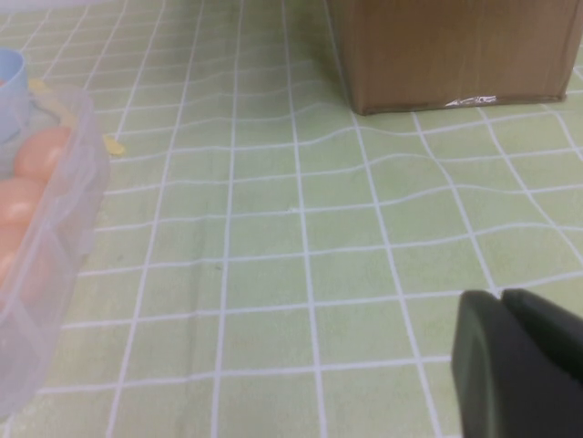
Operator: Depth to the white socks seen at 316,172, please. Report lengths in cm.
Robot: White socks not found.
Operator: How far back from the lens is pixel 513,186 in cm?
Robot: 34.1 cm.
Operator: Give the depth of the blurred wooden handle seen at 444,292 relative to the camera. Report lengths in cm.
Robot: No blurred wooden handle in view.
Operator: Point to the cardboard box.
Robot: 446,50
